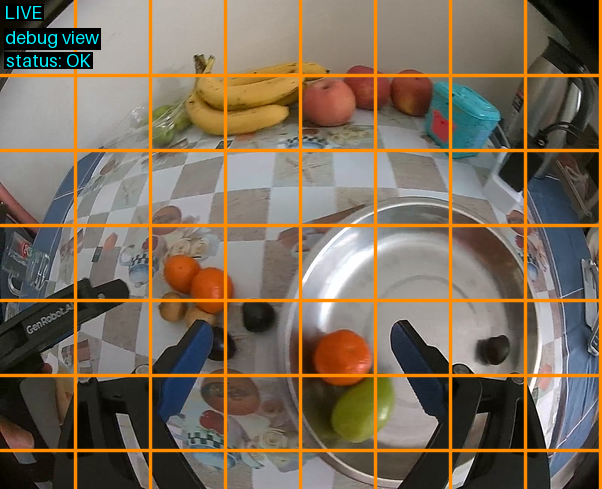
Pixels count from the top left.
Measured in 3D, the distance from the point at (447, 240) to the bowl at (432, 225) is 2.2 centimetres.
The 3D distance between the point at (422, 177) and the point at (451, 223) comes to 7.7 centimetres.
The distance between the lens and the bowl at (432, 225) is 18.0 centimetres.
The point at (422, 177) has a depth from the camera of 22.2 centimetres.
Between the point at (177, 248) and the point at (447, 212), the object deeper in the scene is the point at (177, 248).
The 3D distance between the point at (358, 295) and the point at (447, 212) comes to 10.9 centimetres.
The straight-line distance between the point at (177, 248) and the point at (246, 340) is 12.2 centimetres.
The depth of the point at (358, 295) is 17.9 centimetres.
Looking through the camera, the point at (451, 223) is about 17.3 centimetres away.
